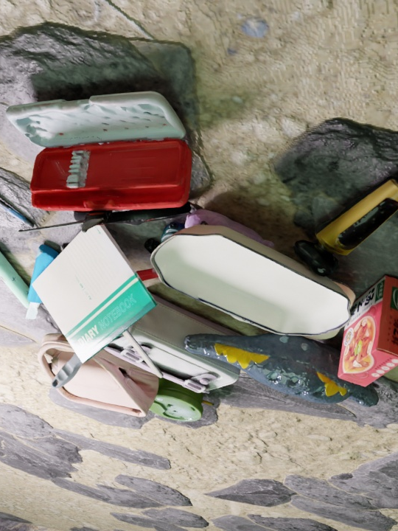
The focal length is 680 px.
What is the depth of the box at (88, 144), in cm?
74.2
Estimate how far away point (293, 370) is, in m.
0.989
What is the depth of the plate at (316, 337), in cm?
93.6
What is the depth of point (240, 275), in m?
0.838
